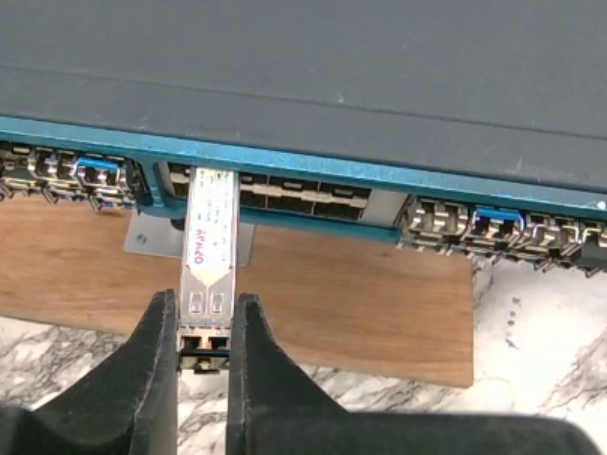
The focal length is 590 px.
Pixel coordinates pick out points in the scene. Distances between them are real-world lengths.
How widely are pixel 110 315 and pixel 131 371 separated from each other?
1.182ft

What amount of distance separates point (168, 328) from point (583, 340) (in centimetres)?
41.7

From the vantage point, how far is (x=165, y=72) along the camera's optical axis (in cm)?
15.9

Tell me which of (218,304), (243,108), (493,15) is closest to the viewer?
(218,304)

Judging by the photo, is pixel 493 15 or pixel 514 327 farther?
pixel 514 327

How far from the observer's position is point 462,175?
15.5 cm

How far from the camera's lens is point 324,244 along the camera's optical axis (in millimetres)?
466

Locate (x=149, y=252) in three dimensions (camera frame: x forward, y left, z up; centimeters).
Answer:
(45.2, 12.2, -1.9)

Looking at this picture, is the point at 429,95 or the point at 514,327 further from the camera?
the point at 514,327

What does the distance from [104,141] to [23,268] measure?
0.342m

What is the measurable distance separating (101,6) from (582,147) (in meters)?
0.139

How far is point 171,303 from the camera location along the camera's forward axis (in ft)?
0.434

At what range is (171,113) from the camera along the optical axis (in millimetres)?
154

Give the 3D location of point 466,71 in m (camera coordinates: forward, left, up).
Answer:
(0.168, -0.045, 0.043)

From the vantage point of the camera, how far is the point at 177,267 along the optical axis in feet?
1.470

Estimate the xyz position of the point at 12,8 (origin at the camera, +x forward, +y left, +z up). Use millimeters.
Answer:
(165, 86, 65)

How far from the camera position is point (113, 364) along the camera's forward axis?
9.4cm

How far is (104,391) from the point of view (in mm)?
83

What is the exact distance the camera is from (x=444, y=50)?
0.559 feet

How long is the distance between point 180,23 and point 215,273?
0.250 ft

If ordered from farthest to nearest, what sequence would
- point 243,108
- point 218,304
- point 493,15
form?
point 493,15
point 243,108
point 218,304

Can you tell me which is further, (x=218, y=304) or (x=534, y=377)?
(x=534, y=377)
